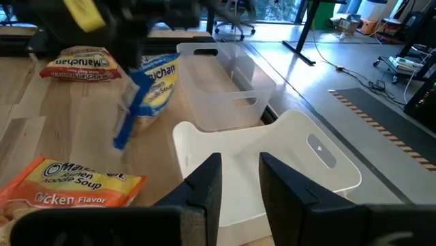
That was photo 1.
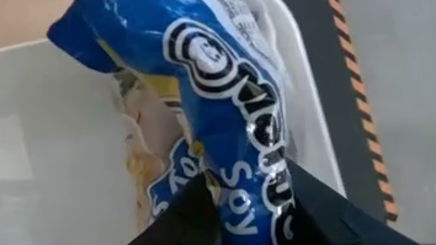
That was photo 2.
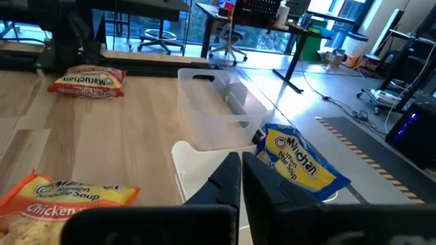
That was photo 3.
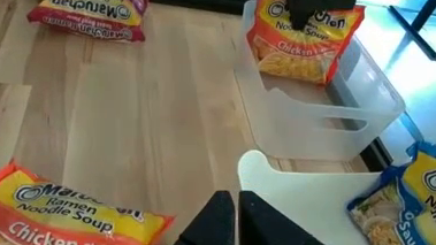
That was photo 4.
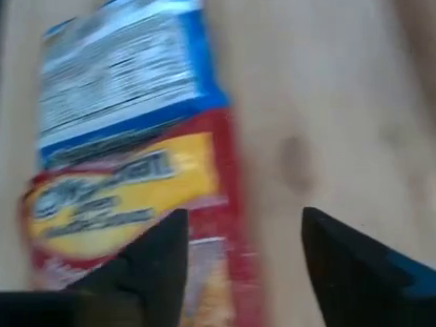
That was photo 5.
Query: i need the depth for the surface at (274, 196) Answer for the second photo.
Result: 7cm
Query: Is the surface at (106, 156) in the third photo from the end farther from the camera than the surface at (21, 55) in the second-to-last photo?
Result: no
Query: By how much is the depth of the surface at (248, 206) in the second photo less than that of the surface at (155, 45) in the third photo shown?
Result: 320cm
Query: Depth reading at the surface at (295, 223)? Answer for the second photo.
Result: 8cm
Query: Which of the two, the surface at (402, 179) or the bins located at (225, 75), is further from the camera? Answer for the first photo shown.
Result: the surface at (402, 179)
